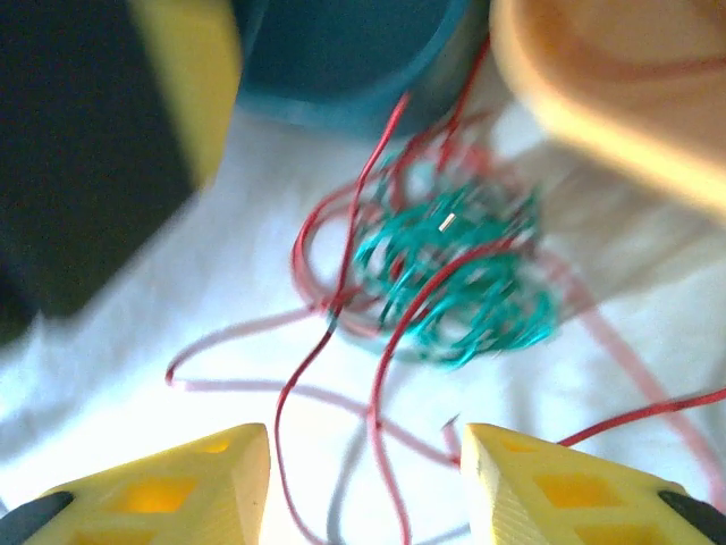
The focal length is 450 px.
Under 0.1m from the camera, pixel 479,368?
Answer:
No
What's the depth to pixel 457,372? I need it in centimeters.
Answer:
Roughly 20cm
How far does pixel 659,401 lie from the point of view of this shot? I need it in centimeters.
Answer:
Roughly 17cm
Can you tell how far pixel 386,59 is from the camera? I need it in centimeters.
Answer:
Roughly 23cm
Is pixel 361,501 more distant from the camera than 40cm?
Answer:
No
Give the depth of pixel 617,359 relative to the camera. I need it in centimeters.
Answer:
Roughly 18cm
